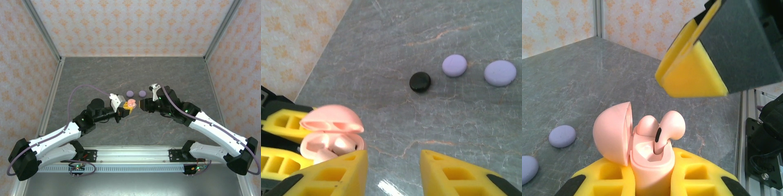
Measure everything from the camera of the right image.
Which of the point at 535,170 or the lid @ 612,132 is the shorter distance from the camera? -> the lid @ 612,132
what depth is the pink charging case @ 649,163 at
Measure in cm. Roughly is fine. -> 7cm
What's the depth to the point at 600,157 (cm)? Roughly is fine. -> 32cm
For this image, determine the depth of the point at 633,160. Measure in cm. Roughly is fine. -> 7cm
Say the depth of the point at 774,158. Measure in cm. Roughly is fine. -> 38cm
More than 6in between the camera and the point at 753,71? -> no
